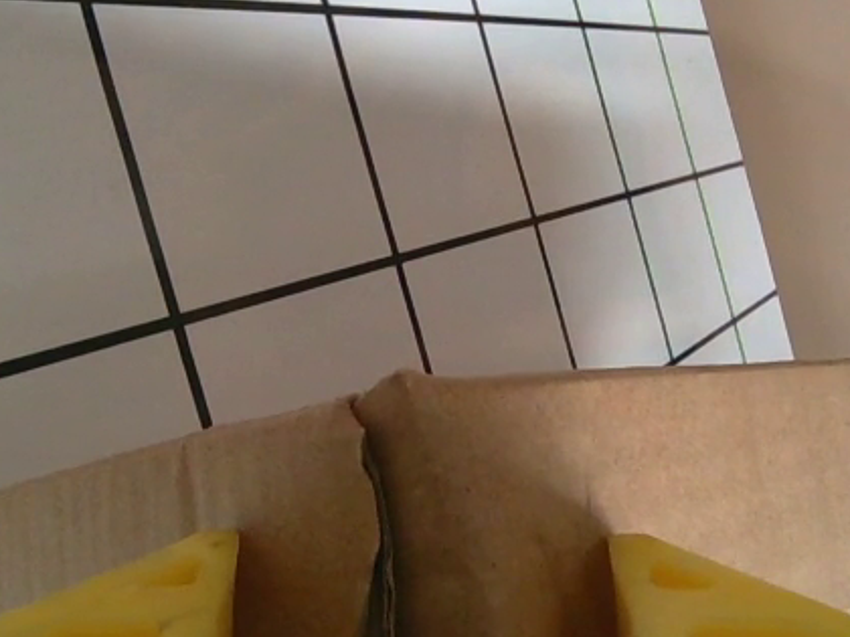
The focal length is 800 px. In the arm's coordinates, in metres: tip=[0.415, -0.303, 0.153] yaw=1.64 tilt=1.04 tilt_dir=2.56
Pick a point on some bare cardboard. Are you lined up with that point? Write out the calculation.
Bare cardboard: pixel (822, 478)
Going straight down, the gripper lands at: (414, 580)
Gap right in the image: about 0.095 m
Gap up in the image: about 0.015 m
Image right, in the arm's axes = (cos(yaw), sin(yaw)) = (cos(1.64), sin(1.64)) = (-0.069, 0.998)
Image up, in the arm's axes = (-sin(yaw), cos(yaw)) = (-0.998, -0.069)
Move = gap right * image right + gap up * image up = 0.095 * (-0.069, 0.998) + 0.015 * (-0.998, -0.069) = (-0.022, 0.094) m
Target = tip + move = (0.415, -0.303) + (-0.022, 0.094) = (0.393, -0.209) m
Distance to move = sqrt((-0.022)^2 + 0.094^2) = 0.097 m
Lined up (within 0.02 m)? 0.097 >= 0.02, so no
